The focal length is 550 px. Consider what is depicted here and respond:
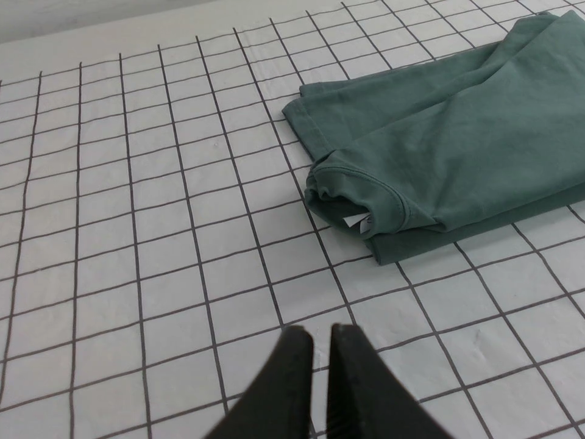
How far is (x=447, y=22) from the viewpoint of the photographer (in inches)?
24.77

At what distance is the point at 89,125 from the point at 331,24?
0.301 m

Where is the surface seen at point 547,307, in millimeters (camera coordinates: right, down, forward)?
(167, 58, 356)

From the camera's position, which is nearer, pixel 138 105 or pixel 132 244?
pixel 132 244

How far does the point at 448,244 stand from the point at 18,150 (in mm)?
428

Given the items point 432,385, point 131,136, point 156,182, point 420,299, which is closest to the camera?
point 432,385

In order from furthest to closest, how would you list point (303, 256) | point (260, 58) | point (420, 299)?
point (260, 58)
point (303, 256)
point (420, 299)

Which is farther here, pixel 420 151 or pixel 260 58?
pixel 260 58

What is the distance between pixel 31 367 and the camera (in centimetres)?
37.7

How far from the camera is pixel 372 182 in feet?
1.258

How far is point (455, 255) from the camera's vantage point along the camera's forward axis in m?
0.395

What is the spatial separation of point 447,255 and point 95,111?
403 mm

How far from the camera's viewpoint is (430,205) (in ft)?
1.286

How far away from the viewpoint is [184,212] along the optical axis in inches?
18.37

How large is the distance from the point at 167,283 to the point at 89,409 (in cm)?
10.2

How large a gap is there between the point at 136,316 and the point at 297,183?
0.564ft

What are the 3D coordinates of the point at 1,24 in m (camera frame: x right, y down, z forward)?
(-0.384, -0.258, 0.746)

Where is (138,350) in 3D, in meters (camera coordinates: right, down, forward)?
(-0.104, 0.089, 0.376)

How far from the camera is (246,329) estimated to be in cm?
37.6

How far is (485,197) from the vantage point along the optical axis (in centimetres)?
38.4

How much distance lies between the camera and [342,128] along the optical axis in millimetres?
509

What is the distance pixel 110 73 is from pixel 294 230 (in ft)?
1.138

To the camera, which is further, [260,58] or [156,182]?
[260,58]
